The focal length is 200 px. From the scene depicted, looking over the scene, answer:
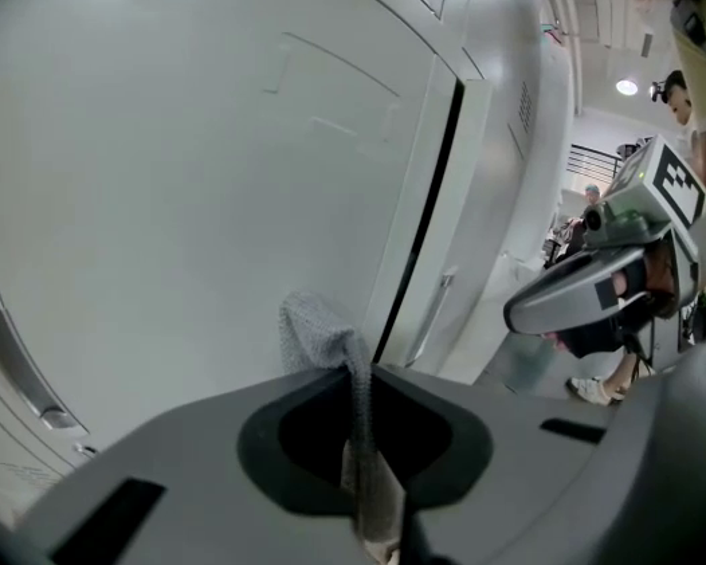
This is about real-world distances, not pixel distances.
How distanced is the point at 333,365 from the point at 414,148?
131mm

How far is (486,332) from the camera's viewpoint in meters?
0.396

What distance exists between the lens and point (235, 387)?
0.117 metres

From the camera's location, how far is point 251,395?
0.221 ft

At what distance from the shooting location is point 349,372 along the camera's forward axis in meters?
0.093

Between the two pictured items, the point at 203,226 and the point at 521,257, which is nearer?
the point at 203,226

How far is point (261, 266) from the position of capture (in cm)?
8.5

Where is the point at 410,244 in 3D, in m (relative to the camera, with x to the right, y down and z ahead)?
(0.042, -0.027, 0.144)

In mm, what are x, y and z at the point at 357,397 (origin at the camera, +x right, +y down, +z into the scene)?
(2, 58, 94)

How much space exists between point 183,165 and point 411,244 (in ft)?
0.456

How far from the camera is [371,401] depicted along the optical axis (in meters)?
0.095

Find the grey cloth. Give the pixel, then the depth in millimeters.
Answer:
(317,332), 102 millimeters

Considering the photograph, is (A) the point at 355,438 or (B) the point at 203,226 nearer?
(B) the point at 203,226

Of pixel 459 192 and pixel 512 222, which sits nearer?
pixel 459 192

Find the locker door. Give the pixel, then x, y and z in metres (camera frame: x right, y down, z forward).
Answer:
[181, 180], at (-0.058, -0.033, 0.051)

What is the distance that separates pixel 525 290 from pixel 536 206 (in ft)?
1.021

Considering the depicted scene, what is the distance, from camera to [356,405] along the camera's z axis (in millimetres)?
96

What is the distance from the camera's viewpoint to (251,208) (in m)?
0.071

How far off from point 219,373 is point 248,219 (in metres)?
0.084
